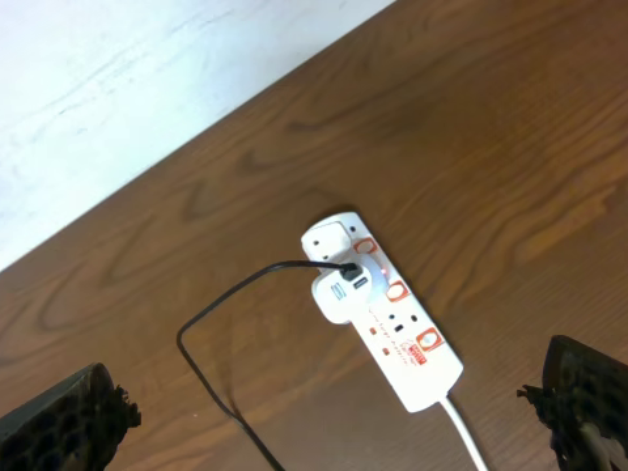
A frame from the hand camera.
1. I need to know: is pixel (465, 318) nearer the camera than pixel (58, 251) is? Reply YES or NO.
YES
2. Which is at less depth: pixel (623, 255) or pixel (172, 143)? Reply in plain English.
Going with pixel (623, 255).
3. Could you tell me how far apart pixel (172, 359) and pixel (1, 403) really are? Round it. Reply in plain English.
About 24 cm apart.
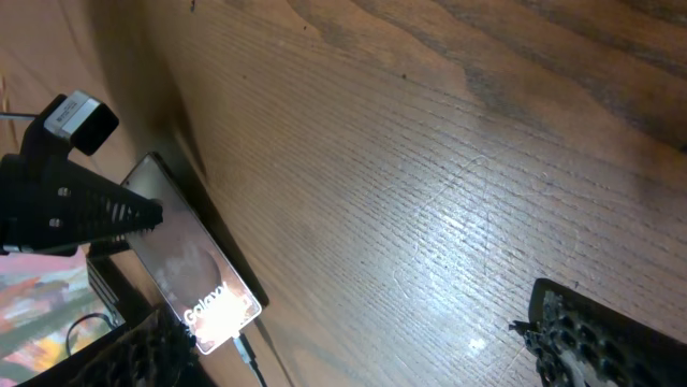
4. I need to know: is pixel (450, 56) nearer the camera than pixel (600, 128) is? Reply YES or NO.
NO
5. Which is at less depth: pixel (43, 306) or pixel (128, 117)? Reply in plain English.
Going with pixel (128, 117).
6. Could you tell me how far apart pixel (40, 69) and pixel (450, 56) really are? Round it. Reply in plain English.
About 57 cm apart.
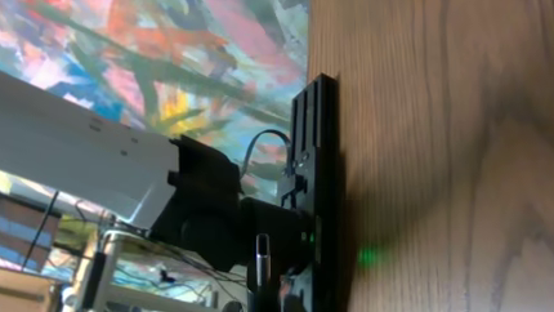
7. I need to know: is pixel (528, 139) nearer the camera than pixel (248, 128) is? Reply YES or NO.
YES
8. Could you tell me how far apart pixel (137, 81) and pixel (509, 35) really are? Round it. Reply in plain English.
About 98 cm apart.
